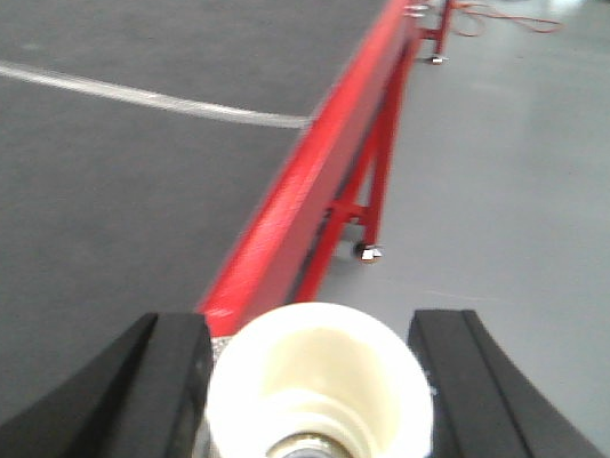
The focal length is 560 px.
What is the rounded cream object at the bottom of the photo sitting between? Two dark gripper fingers
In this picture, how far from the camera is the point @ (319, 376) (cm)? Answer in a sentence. Looking through the camera, the point @ (319, 376) is about 11.3 centimeters away.
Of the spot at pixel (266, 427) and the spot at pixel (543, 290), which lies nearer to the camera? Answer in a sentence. Weighing the spot at pixel (266, 427) against the spot at pixel (543, 290) for camera distance, the nearer is the spot at pixel (266, 427).
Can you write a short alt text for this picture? A gripper holds a rounded cream object near a dark surface with a red metal edge.
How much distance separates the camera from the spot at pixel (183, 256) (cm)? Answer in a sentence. From the viewpoint of this photo, the spot at pixel (183, 256) is 49.7 centimeters away.
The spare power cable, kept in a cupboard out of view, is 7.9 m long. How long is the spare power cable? The spare power cable is 7.9 m long.
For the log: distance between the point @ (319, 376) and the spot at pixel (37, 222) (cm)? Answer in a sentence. The vector from the point @ (319, 376) to the spot at pixel (37, 222) has a length of 49.2 centimeters.
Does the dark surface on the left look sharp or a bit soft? A bit soft
